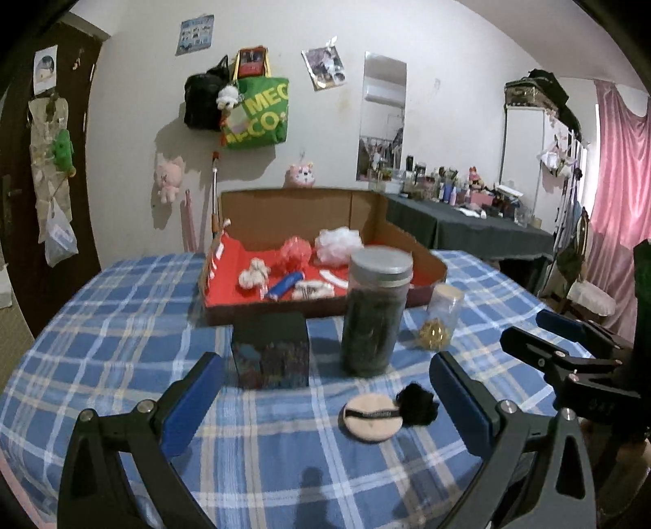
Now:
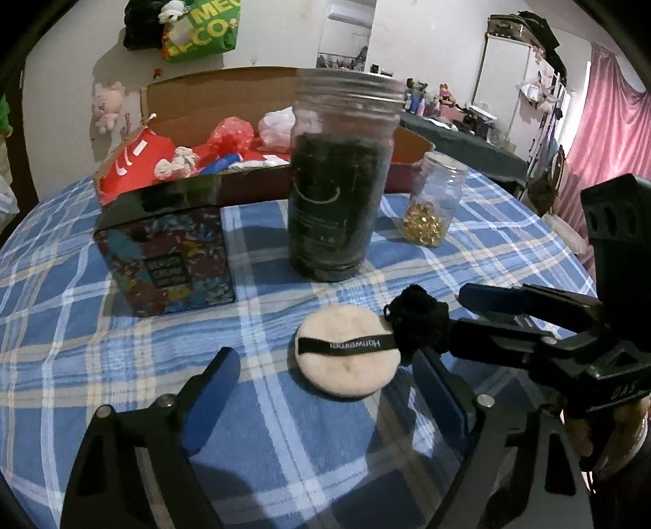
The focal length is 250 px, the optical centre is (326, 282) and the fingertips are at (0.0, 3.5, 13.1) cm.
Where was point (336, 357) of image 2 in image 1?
[365, 420]
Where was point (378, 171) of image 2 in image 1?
[396, 317]
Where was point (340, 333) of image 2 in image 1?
[369, 408]
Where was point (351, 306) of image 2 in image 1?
[377, 393]
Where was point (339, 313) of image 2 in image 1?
[369, 397]
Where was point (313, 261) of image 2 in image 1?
[356, 366]
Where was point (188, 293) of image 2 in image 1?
[281, 379]
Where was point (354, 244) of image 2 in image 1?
[381, 357]
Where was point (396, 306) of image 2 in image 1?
[402, 395]
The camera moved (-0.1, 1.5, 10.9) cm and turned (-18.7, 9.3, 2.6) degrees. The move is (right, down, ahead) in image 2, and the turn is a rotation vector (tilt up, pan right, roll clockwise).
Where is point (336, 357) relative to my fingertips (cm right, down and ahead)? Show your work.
In image 1: (365, 420)
Lens distortion: too large to triangulate
Estimated depth: about 11.2 cm
Right of the camera = (x - centre x) * depth / focal length = (336 - 326) * 11.2 / 250 = 0.4 cm
Down from the camera = (y - centre y) * depth / focal length = (357 - 282) * 11.2 / 250 = 3.4 cm
From the fingertips = (right, down, depth) - fingertips = (0.4, 3.4, 11.2) - (0.0, 3.5, 13.1) = (0.4, -0.1, -1.9) cm
Between the fingers? yes
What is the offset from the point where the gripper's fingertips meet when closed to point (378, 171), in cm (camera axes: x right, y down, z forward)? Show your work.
In image 1: (396, 317)
Lens distortion: too large to triangulate
Estimated depth: about 12.0 cm
Right of the camera: about 2.7 cm
Down from the camera: about -5.8 cm
From the fingertips = (right, down, depth) - fingertips = (2.7, -5.8, 12.0) - (0.0, 3.5, 13.1) = (2.7, -9.3, -1.1) cm
Between the fingers? no
